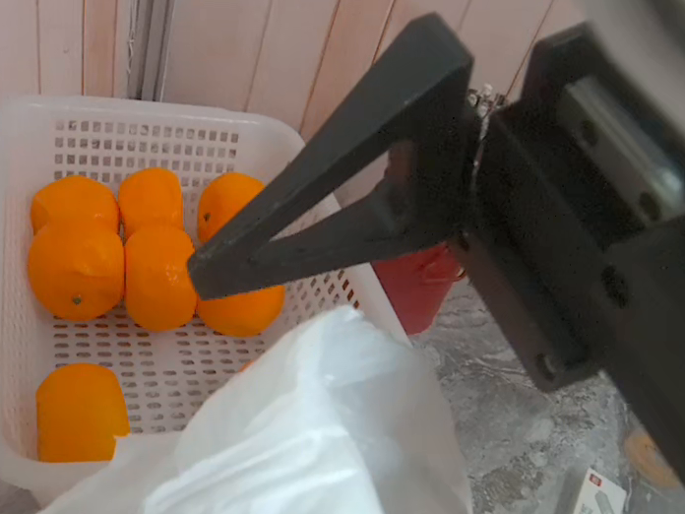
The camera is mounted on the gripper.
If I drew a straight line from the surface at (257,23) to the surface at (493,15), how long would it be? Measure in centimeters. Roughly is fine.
I'd say 24 cm.
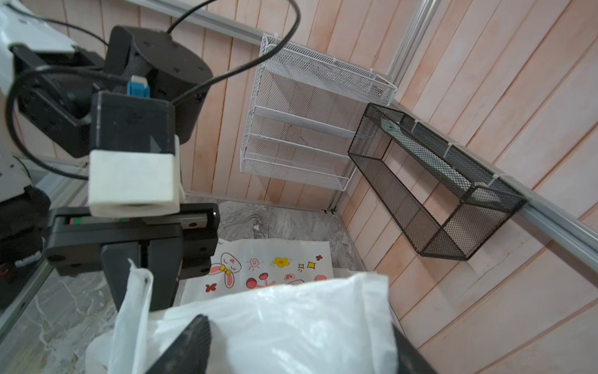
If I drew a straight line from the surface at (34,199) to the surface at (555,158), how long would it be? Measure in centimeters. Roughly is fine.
I'd say 82 cm.
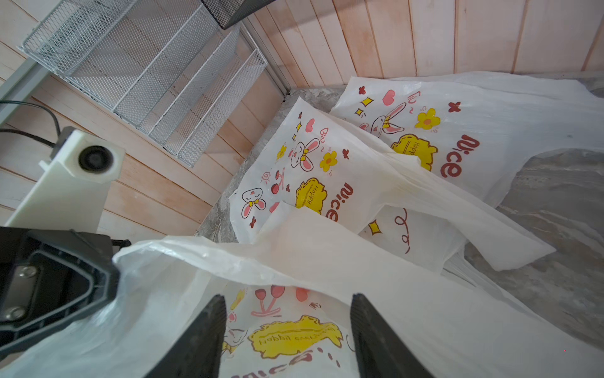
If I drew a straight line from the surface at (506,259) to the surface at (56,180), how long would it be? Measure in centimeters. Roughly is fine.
I'd say 40 cm.
